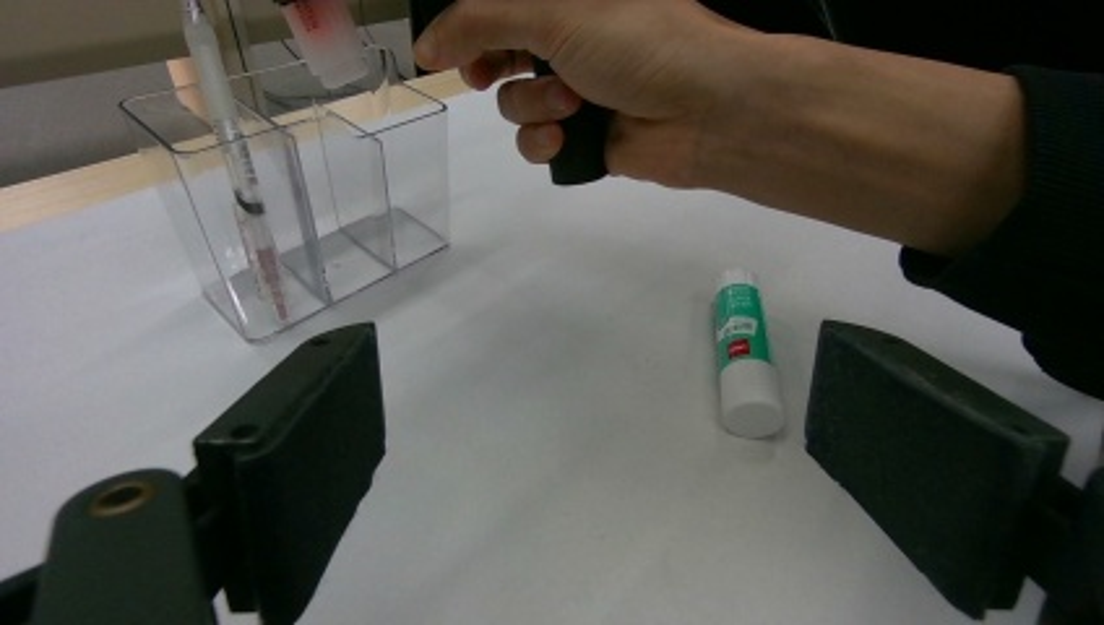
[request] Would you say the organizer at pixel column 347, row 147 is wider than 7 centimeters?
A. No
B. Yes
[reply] B
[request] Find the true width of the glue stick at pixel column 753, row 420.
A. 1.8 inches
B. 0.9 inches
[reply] B
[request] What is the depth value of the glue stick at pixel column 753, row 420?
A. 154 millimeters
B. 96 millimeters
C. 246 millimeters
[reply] C
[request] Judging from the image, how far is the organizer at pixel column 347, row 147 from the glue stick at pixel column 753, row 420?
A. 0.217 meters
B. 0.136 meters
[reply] A
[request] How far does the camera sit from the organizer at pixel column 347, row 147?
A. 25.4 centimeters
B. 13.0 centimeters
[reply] A
